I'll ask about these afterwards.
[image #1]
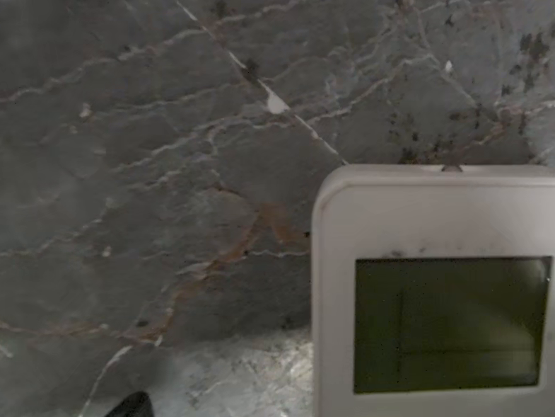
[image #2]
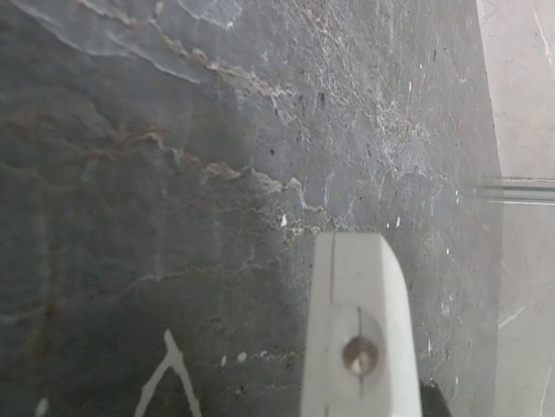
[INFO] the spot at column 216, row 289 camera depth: 0.115 m.
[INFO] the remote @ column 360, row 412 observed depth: 0.066 m.
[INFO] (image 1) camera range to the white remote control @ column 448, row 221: 0.083 m.
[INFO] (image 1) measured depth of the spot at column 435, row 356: 0.091 m.
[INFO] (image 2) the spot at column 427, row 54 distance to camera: 0.275 m.
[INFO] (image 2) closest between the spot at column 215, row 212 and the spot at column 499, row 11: The spot at column 215, row 212.
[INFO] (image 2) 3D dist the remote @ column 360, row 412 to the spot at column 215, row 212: 0.059 m.
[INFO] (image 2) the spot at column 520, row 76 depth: 0.576 m.
